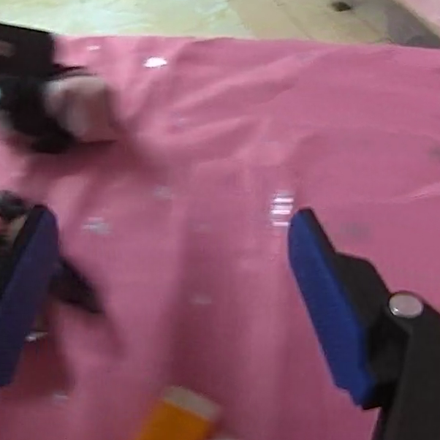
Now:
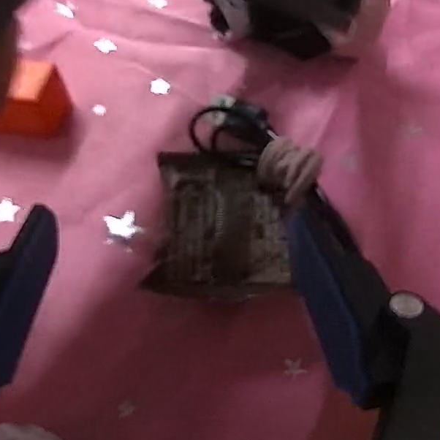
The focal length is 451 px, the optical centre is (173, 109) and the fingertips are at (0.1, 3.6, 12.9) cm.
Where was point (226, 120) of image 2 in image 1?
out of view
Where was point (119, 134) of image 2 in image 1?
out of view
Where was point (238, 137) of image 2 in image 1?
[3, 220]
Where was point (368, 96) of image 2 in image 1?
[122, 169]
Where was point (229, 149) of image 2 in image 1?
out of view
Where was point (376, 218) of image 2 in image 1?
[121, 273]
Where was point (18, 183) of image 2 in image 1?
out of view
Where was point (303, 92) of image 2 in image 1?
[67, 175]
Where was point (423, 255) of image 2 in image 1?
[165, 299]
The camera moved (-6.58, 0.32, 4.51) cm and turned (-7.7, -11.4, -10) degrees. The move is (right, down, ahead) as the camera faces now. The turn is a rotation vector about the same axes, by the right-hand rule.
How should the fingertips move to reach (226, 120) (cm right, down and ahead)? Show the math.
In image 1: out of view, so can't triangulate
Depth ~ 16.3 cm
Right of the camera = (x - centre x) * depth / focal length = (226 - 173) * 16.3 / 451 = 1.9 cm
Down from the camera = (y - centre y) * depth / focal length = (120 - 109) * 16.3 / 451 = 0.4 cm
Offset = (right, down, depth) - fingertips = (1.9, 0.4, 16.3) - (0.1, 3.6, 12.9) = (1.8, -3.2, 3.4) cm
Would the fingertips close on that exact spot? no
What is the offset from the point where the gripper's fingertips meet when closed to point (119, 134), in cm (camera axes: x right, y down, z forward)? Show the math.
In image 1: out of view, so can't triangulate
Depth ~ 18.7 cm
Right of the camera = (x - centre x) * depth / focal length = (119 - 173) * 18.7 / 451 = -2.2 cm
Down from the camera = (y - centre y) * depth / focal length = (134 - 109) * 18.7 / 451 = 1.0 cm
Offset = (right, down, depth) - fingertips = (-2.2, 1.0, 18.7) - (0.1, 3.6, 12.9) = (-2.3, -2.6, 5.8) cm
Would the fingertips close on that exact spot? no
